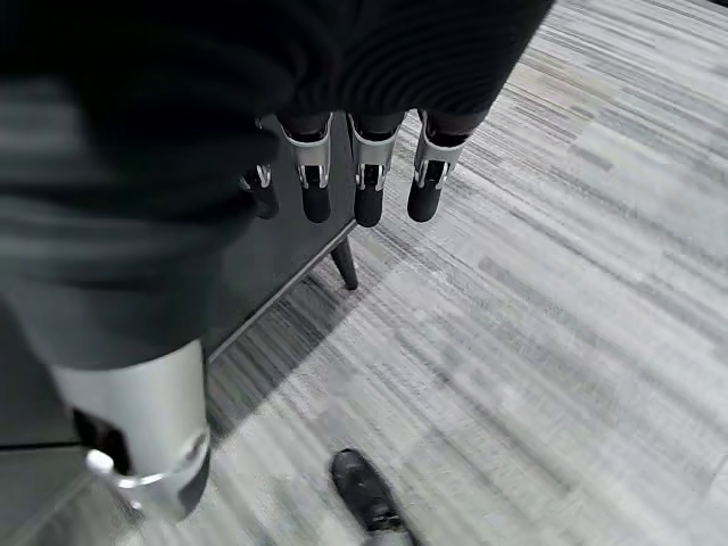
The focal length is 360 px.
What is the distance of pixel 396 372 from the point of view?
0.590 metres

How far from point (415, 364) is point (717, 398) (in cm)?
43.3

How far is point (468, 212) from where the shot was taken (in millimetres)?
695

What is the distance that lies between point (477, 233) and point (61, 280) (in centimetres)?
69.5

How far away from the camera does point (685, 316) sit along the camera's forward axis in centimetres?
55.7

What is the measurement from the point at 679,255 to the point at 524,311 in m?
0.279

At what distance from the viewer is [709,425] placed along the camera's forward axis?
19.51 inches

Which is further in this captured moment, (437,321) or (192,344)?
(437,321)

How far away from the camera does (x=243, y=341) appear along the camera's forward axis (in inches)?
25.82

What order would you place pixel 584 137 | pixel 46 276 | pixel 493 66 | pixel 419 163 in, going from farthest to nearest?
pixel 584 137, pixel 419 163, pixel 493 66, pixel 46 276

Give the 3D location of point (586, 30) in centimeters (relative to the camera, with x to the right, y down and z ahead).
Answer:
(57.4, -61.5, 83.4)

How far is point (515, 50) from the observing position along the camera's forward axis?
0.067m

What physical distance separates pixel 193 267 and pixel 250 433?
1.945 feet

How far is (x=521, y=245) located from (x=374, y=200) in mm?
568

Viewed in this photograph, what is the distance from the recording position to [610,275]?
600 millimetres

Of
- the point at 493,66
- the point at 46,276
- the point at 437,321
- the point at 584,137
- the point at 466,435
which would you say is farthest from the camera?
the point at 584,137

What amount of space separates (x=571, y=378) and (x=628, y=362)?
0.295 ft

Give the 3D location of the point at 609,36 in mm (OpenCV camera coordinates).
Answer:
(615, -587, 815)

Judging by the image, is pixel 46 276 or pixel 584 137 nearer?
pixel 46 276

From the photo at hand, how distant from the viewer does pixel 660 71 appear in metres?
0.755

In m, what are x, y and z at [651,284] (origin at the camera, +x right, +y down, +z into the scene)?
(0.506, -0.009, 0.585)

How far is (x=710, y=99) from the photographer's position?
2.331 ft
